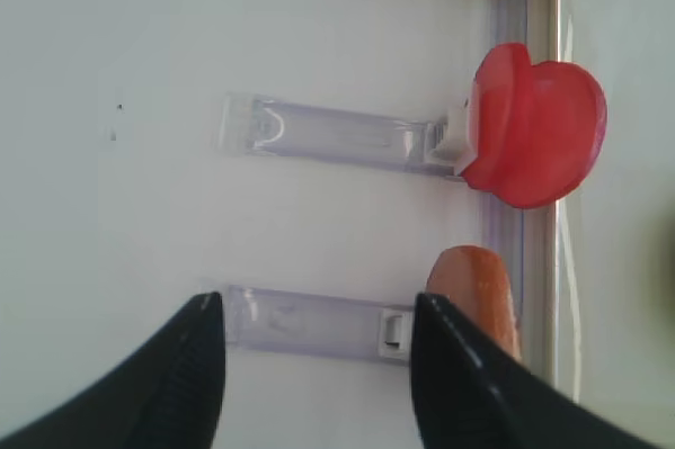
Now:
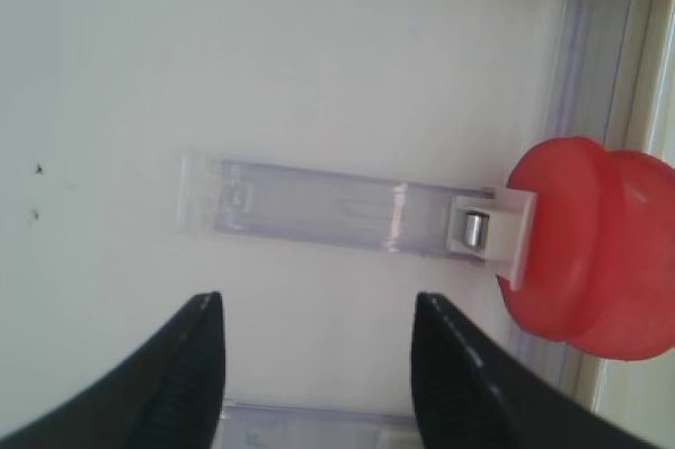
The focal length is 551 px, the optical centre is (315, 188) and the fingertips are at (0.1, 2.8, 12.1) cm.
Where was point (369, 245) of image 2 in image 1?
[365, 163]
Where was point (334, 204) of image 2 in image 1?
[337, 132]
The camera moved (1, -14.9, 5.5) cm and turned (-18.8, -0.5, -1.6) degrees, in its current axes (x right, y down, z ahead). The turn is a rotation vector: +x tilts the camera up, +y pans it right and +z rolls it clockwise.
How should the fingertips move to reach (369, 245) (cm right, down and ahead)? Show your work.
Same point in image 1: (365, 163)
Lens distortion: small
Corrected for the turn = (365, 163) rotated by (18.8, 0.5, 1.6) degrees = (377, -26)
Shift in y = -26 - 245 = -271 px
Pixels from centre = -26 - 188 = -214 px
Depth = (focal length × move down - pixels from centre × move ahead) / shift = (551 × (-14.9) - (-214) × 5.5) / (-271) = (-8209.9 - (-1177)) / (-271) = -7032.9 / (-271) = 26.0 cm
Right of the camera = (x - centre x) × depth / focal length = (369 - 315) × 26.0 / 551 = 2.5 cm
Down from the camera = (y - centre y) × depth / focal length = (245 - 188) × 26.0 / 551 = 2.7 cm
Offset = (right, down, depth) - fingertips = (2.5, 2.7, 26.0) - (0.1, 2.8, 12.1) = (2.4, -0.1, 13.9) cm
Would closing now pinch that exact spot? no
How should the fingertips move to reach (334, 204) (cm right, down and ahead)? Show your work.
Same point in image 1: (337, 132)
Lens distortion: small
Corrected for the turn = (337, 132) rotated by (18.8, 0.5, 1.6) degrees = (349, -64)
Shift in y = -64 - 204 = -268 px
Pixels from centre = -64 - 188 = -252 px
Depth = (focal length × move down - pixels from centre × move ahead) / shift = (551 × (-14.9) - (-252) × 5.5) / (-268) = (-8209.9 - (-1386)) / (-268) = -6823.9 / (-268) = 25.5 cm
Right of the camera = (x - centre x) × depth / focal length = (334 - 315) × 25.5 / 551 = 0.9 cm
Down from the camera = (y - centre y) × depth / focal length = (204 - 188) × 25.5 / 551 = 0.7 cm
Offset = (right, down, depth) - fingertips = (0.9, 0.7, 25.5) - (0.1, 2.8, 12.1) = (0.8, -2.1, 13.4) cm
Would closing now pinch that exact spot? no
